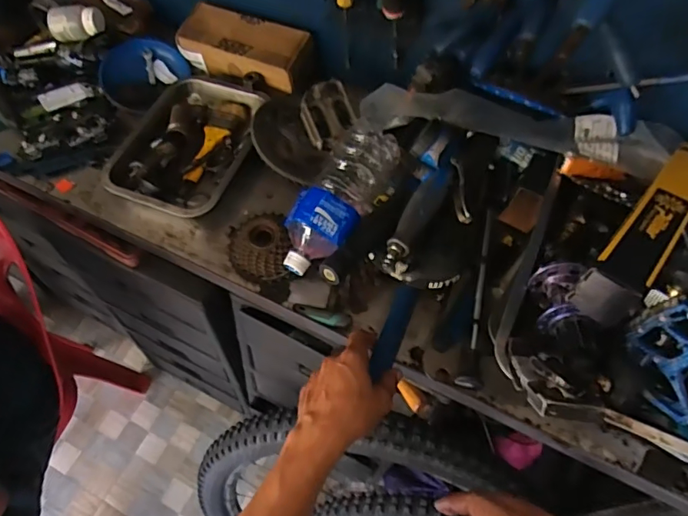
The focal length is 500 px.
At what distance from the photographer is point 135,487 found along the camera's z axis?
1281 millimetres

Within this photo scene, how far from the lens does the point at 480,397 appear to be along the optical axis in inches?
23.75

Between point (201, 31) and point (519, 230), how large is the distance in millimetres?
573

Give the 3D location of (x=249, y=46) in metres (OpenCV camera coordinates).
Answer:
(-0.150, -0.332, 0.771)

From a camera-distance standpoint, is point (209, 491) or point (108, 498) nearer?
point (209, 491)

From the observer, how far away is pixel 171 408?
138.0cm

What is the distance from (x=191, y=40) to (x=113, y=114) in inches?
6.89

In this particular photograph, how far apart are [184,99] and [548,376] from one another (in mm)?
651

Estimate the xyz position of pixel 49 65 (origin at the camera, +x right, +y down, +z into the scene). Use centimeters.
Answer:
(-49.9, -32.5, 80.1)

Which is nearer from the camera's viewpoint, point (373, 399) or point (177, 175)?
point (373, 399)

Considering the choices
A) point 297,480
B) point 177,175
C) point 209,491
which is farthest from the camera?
point 209,491

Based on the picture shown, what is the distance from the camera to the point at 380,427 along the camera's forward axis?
75.9 centimetres

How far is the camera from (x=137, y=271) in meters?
0.776

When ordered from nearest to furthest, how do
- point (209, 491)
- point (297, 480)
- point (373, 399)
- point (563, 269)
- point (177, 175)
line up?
point (297, 480) → point (373, 399) → point (563, 269) → point (177, 175) → point (209, 491)

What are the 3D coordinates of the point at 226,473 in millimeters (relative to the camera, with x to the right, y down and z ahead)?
(-211, 381, 871)

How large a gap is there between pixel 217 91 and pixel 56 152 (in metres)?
0.267

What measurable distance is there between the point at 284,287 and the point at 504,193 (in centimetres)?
33.2

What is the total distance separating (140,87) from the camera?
0.811 meters

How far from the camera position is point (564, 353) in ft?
1.684

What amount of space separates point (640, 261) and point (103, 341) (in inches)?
56.95

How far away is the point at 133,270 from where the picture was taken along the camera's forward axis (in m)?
0.773

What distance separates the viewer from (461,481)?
73.7 cm

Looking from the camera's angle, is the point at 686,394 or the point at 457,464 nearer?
the point at 686,394
